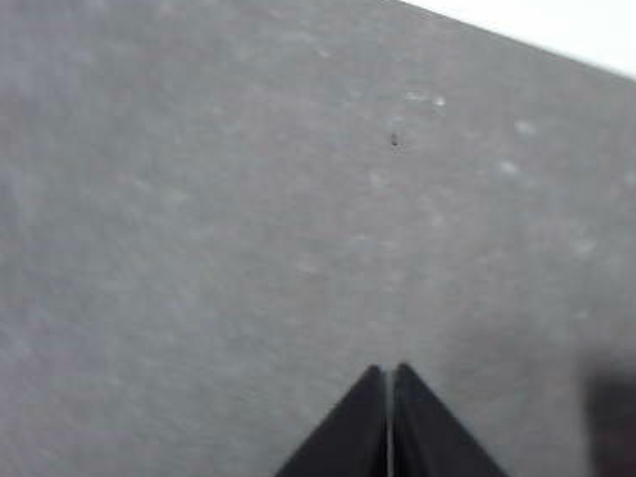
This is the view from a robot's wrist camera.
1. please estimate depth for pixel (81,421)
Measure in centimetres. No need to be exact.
27 cm
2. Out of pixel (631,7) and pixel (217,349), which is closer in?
pixel (217,349)
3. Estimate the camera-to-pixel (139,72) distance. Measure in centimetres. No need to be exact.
47 cm
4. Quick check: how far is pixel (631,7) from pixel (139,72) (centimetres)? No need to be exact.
47 cm
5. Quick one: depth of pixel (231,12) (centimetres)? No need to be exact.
59 cm
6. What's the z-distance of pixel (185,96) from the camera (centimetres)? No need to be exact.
46 cm
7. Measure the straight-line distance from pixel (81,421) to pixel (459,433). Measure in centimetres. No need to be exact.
19 cm
